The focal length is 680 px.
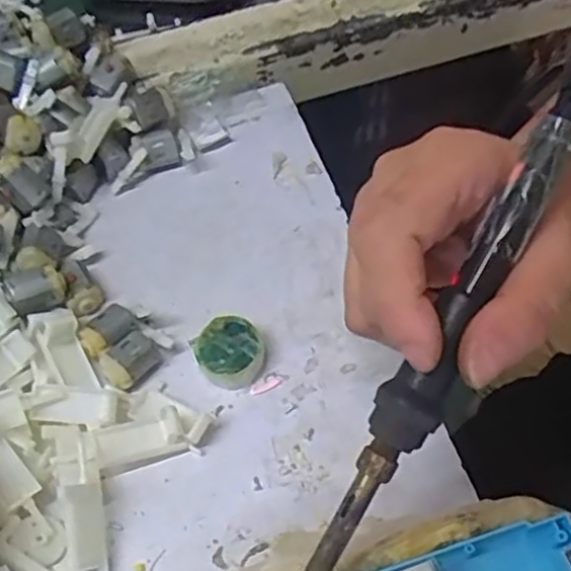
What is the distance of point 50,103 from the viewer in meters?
0.39

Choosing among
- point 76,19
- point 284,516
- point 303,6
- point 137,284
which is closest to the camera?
point 284,516

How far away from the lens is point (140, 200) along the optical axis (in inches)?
15.96

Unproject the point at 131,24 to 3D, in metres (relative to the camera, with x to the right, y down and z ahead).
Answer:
(-0.101, -0.167, 0.473)

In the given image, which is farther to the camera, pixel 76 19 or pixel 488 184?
pixel 76 19

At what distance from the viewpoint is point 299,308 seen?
357 millimetres

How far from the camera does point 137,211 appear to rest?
0.40m

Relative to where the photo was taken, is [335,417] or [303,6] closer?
[335,417]

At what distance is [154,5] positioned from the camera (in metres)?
0.47

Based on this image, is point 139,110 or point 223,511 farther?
point 139,110

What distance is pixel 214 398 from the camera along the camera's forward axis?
12.94 inches

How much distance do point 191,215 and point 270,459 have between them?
0.16m

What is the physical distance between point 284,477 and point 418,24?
316 millimetres

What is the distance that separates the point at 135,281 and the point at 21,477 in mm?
124

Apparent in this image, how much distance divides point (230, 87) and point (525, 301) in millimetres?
281

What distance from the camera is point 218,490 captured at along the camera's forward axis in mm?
302

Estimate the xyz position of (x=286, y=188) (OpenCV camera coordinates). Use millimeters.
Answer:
(0, -53, 401)

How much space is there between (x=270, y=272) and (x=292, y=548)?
0.531 ft

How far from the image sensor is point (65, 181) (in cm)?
38.4

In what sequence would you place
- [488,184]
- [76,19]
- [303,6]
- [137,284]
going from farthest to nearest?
1. [303,6]
2. [76,19]
3. [137,284]
4. [488,184]

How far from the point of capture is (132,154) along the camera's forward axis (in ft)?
1.32

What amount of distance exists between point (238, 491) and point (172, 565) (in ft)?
0.14

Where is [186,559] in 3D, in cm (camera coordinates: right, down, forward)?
(-4.4, 12.1, 28.6)
